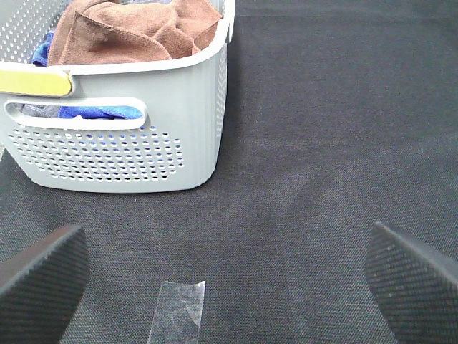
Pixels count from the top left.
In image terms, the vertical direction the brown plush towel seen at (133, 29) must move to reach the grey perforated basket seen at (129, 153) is down.
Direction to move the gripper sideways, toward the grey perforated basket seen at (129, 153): left.
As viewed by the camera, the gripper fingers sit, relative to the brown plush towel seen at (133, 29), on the right.
